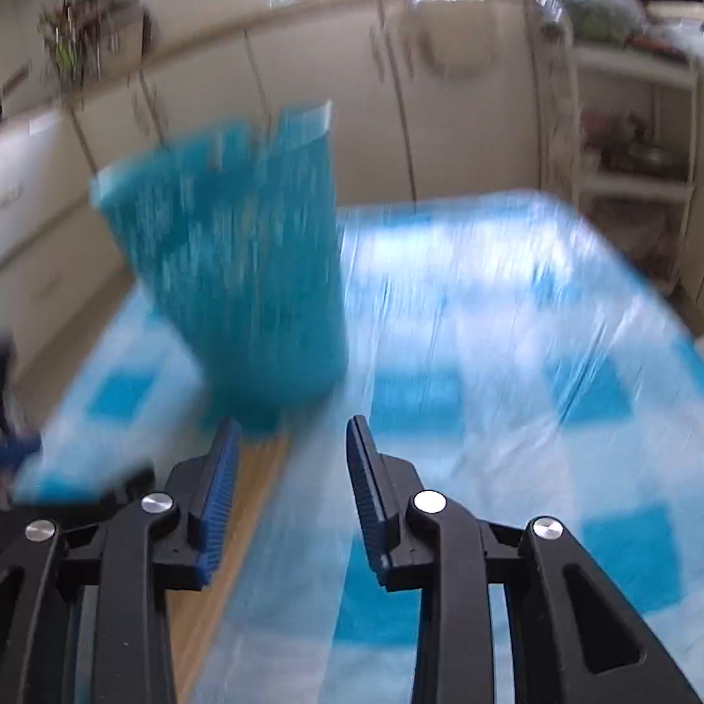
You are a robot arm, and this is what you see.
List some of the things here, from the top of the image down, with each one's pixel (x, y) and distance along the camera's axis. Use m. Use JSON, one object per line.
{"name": "white kitchen cabinet", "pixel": [341, 57], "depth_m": 0.825}
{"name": "white storage rack", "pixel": [559, 64], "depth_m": 0.540}
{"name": "white kitchen cabinet", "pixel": [216, 83], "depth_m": 0.951}
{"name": "white kitchen cabinet", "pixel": [116, 122], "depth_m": 1.094}
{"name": "teal plastic basket", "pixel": [232, 235], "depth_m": 0.162}

